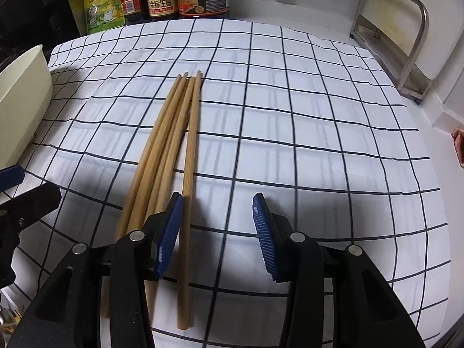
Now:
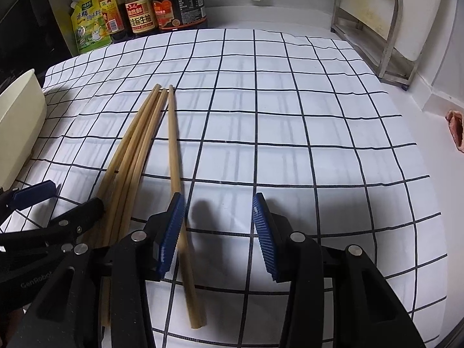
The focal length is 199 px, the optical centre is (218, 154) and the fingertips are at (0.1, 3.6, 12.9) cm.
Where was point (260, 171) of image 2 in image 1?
[299, 174]
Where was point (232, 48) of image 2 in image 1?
[260, 43]
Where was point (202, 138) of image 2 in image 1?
[239, 134]
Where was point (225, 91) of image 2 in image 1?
[258, 87]
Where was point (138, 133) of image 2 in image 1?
[168, 123]
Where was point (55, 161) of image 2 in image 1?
[63, 147]
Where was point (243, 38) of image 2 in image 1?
[271, 33]
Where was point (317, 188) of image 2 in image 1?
[349, 193]
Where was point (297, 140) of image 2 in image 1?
[331, 144]
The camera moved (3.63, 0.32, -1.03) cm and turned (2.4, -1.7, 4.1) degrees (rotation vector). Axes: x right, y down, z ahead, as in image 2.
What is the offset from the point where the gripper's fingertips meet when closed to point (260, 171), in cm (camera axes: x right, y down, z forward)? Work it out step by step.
Same point in image 1: (299, 174)
Lens distortion: too large to triangulate
Estimated depth ≈ 15.2 cm
Right of the camera = (x − centre x) × depth ÷ focal length = (260 − 218) × 15.2 ÷ 199 = 3.2 cm
Down from the camera = (y − centre y) × depth ÷ focal length = (171 − 154) × 15.2 ÷ 199 = 1.3 cm
From the fingertips = (right, down, depth) − fingertips = (3.2, 1.3, 15.2) − (0.1, 3.6, 12.9) = (3.1, -2.3, 2.3) cm
Between the fingers? no
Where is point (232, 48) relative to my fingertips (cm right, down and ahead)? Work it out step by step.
Same point in image 1: (260, 43)
Lens distortion: too large to triangulate
Estimated depth ≈ 26.5 cm
Right of the camera ≈ 2.1 cm
Down from the camera ≈ -15.7 cm
From the fingertips = (right, down, depth) − fingertips = (2.1, -15.7, 26.5) − (0.1, 3.6, 12.9) = (2.0, -19.3, 13.6) cm
Between the fingers? no
